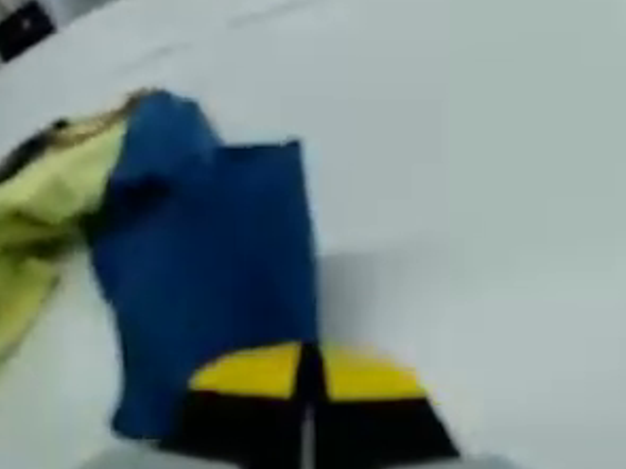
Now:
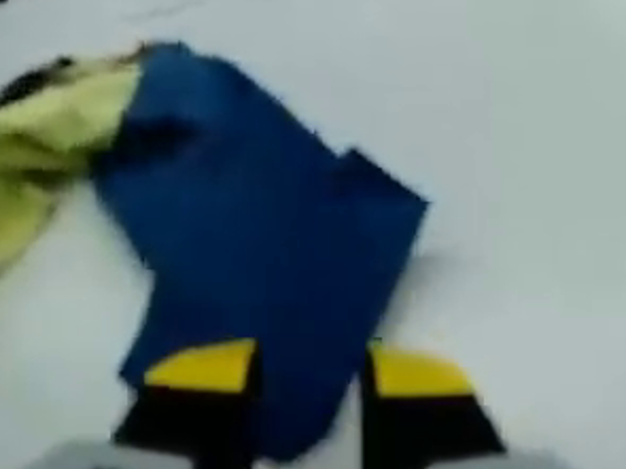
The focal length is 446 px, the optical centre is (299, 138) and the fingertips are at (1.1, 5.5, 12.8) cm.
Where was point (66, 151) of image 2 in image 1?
[60, 223]
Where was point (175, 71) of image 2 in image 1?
[154, 126]
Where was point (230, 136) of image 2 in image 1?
[204, 186]
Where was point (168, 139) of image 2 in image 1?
[151, 195]
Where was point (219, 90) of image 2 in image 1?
[193, 141]
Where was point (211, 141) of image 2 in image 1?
[187, 193]
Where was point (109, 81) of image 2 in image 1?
[95, 145]
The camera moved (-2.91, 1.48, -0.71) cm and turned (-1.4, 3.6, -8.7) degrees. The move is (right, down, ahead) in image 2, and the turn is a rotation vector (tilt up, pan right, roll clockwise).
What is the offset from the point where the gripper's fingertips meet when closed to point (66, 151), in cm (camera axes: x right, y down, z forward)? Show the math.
Same point in image 1: (60, 223)
Lens distortion: too large to triangulate
Estimated depth ≈ 25.4 cm
Right of the camera ≈ -14.7 cm
Down from the camera ≈ 0.8 cm
From the fingertips = (right, down, depth) - fingertips = (-14.7, 0.8, 25.4) - (1.1, 5.5, 12.8) = (-15.8, -4.7, 12.6) cm
Would closing now pinch that exact spot? no
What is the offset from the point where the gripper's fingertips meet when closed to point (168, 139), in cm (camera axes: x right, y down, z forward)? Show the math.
Same point in image 1: (151, 195)
Lens distortion: small
Without the rotation = (151, 195) rotated by (1.4, -3.6, 8.7) degrees = (113, 160)
Disparity in x = 113 - 168 = -55 px
Pixels from centre = 113 - 299 = -186 px
Depth = (focal length × move right - pixels from centre × move ahead) / disparity = (446 × (-2.91) - (-186) × (-0.71)) / (-55) = (-1297.86 - 132.06) / (-55) = -1429.92 / (-55) = 26.0 cm
Right of the camera ≈ -7.9 cm
Down from the camera ≈ 0.0 cm
From the fingertips = (right, down, depth) - fingertips = (-7.9, 0.0, 26.0) - (1.1, 5.5, 12.8) = (-9.0, -5.5, 13.2) cm
Would closing now pinch that exact spot? no
